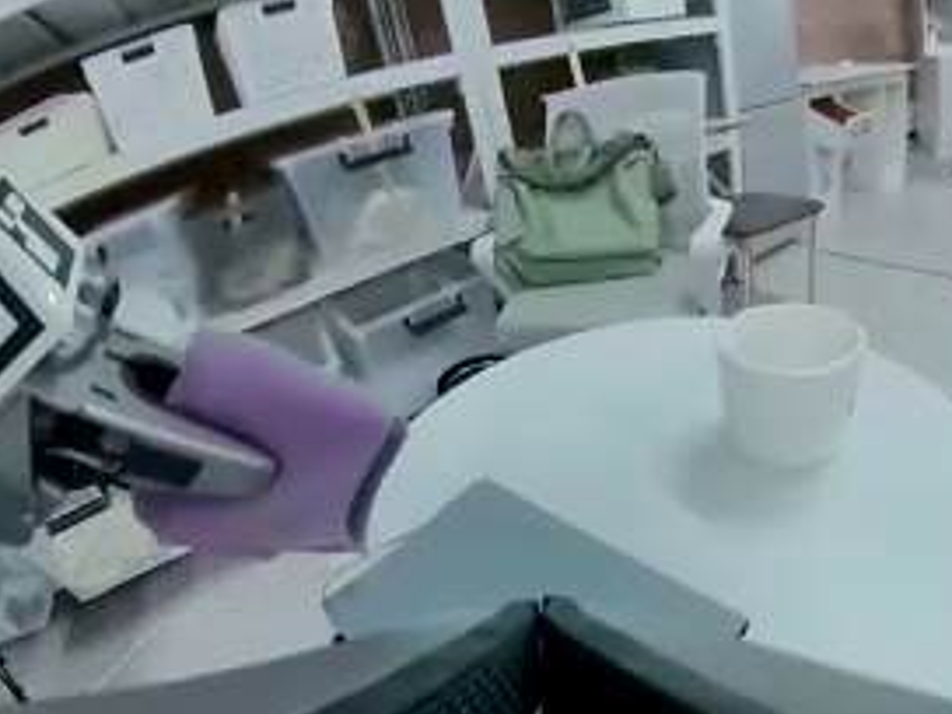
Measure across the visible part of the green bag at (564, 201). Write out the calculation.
Real span ≈ 45.2 cm
Opposite edges: (495, 201), (670, 201)
Span in pixels = 670 − 495 = 175 px
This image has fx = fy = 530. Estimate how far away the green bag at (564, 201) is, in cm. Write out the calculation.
Distance from the camera = focal length × real span / span in pixels = 530 × 45.2 / 175 = 136.9 cm
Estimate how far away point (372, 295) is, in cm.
136.5
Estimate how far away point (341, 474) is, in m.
0.28
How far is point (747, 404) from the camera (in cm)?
34.1
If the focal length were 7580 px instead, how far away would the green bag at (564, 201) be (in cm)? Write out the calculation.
Distance from the camera = focal length × real span / span in pixels = 7580 × 45.2 / 175 = 1957.8 cm
